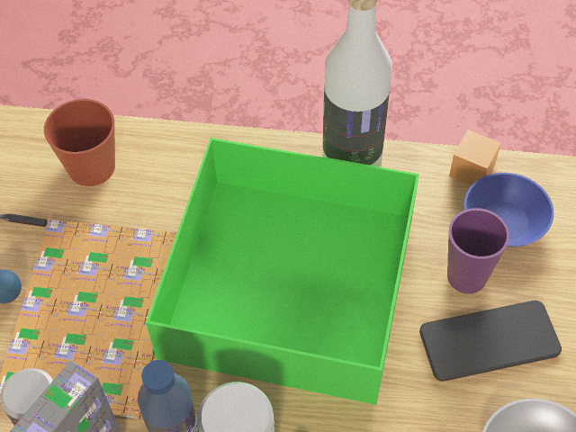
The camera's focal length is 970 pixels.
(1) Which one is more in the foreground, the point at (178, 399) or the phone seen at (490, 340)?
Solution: The point at (178, 399)
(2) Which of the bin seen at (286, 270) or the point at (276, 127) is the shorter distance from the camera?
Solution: The bin seen at (286, 270)
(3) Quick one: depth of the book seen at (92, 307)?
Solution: Around 1126 mm
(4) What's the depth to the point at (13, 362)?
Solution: Around 1088 mm
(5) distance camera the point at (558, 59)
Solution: Around 2526 mm
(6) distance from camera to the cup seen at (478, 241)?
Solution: Around 1130 mm
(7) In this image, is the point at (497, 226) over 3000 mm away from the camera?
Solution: Nope
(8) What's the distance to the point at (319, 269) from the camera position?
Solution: Around 1158 mm
